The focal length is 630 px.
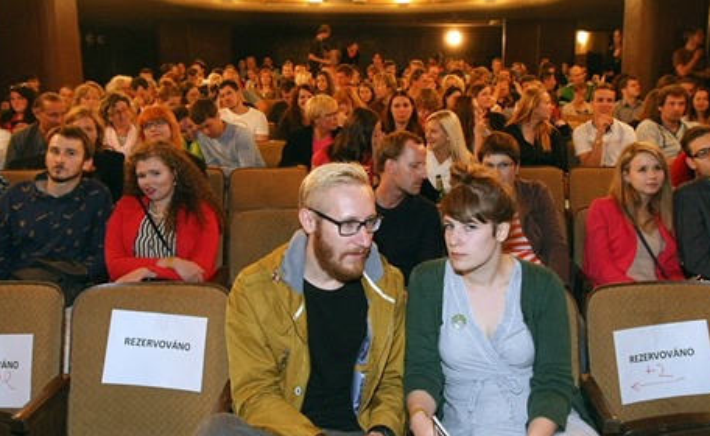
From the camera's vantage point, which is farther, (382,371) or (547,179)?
(547,179)

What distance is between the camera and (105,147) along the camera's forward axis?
4.23m

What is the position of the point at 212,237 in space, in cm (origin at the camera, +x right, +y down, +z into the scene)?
(-67, 9, 298)

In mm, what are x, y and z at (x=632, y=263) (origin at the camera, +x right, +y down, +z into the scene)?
(1246, 205, 2846)

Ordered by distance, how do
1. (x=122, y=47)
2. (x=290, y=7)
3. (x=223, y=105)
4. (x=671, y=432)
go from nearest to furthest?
(x=671, y=432) → (x=223, y=105) → (x=290, y=7) → (x=122, y=47)

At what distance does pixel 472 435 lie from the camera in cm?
183

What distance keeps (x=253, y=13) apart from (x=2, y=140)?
8.75 meters

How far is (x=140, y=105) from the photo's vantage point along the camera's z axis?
6842 millimetres

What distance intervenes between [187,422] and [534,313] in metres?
1.15

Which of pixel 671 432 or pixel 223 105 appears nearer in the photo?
pixel 671 432

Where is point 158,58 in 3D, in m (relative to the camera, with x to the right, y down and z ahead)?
(-4.89, -3.97, 15.59)

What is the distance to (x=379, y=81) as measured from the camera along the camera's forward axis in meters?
9.23

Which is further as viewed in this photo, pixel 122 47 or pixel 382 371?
pixel 122 47

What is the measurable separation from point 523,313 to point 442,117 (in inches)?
84.9

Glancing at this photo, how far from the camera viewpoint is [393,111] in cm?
491

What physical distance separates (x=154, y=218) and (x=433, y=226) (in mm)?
1304

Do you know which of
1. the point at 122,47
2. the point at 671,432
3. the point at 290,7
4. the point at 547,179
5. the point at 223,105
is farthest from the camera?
the point at 122,47

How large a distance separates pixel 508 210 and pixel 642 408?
828mm

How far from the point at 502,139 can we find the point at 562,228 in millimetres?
539

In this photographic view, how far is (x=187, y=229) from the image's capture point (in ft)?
9.72

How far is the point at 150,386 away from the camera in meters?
2.08

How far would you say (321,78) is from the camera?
6.70 m

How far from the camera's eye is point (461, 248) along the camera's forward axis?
6.17 ft
